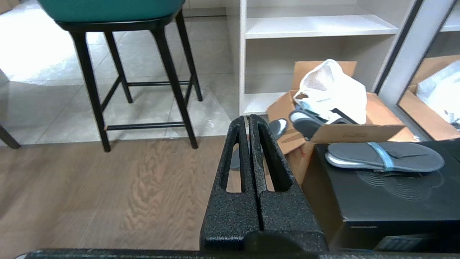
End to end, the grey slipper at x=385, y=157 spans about 0.290m.
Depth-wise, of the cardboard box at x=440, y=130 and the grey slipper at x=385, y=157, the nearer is the grey slipper.
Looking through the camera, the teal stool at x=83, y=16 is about 0.635m away.
